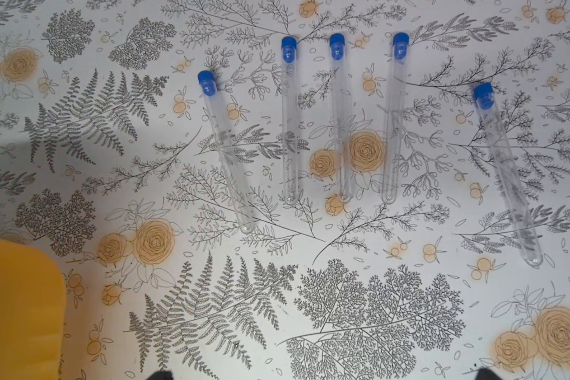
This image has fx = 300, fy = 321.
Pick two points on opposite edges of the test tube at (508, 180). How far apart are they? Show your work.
Real size ≈ 16.1 cm
Edges: (479, 85), (536, 267)
Size in pixels = √((536 - 479)² + (267 - 85)²) = 191 px
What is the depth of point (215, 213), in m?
0.287
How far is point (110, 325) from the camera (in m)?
0.271
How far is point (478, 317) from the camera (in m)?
0.258
